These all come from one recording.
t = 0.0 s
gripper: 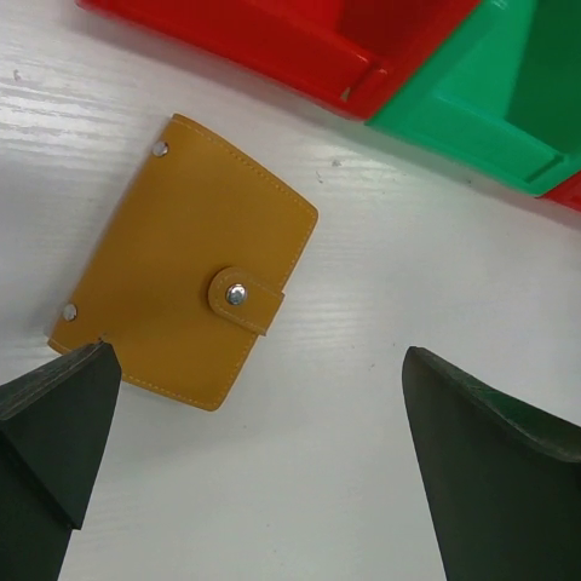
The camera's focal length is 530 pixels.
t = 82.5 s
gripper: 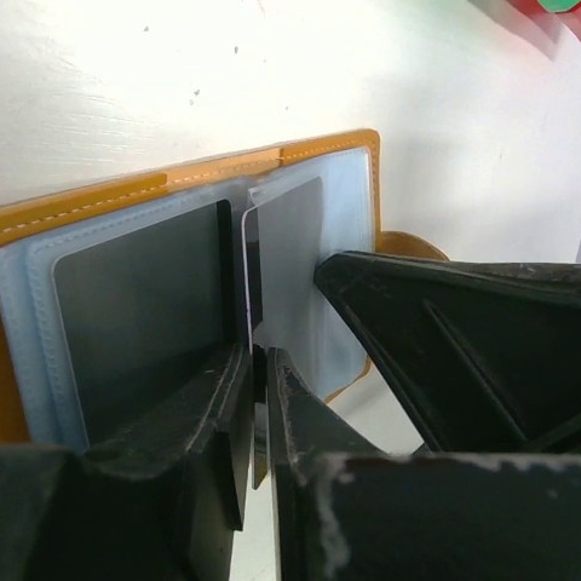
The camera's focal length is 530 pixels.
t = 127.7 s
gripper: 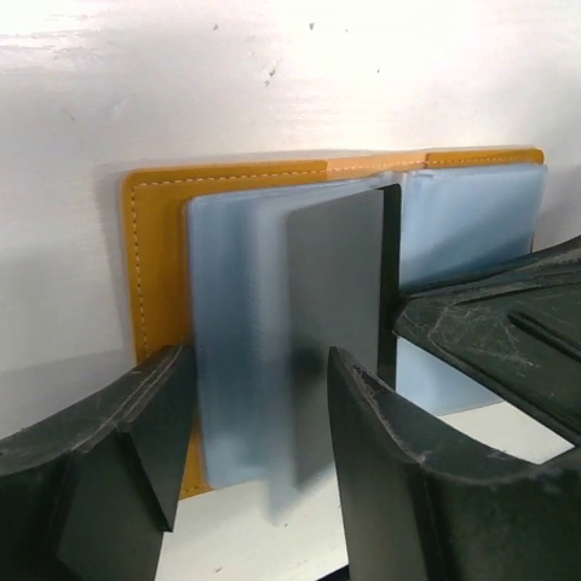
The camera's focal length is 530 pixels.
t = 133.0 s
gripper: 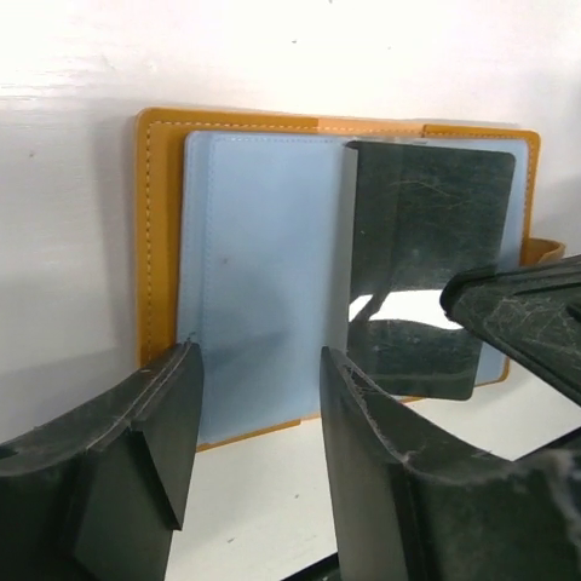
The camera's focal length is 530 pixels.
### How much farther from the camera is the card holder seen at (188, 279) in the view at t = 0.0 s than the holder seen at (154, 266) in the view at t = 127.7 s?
7.2 cm

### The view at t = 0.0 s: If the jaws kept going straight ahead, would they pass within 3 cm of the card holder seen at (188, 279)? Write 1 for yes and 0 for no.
0

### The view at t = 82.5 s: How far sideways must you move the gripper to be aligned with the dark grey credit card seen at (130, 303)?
2.7 cm left

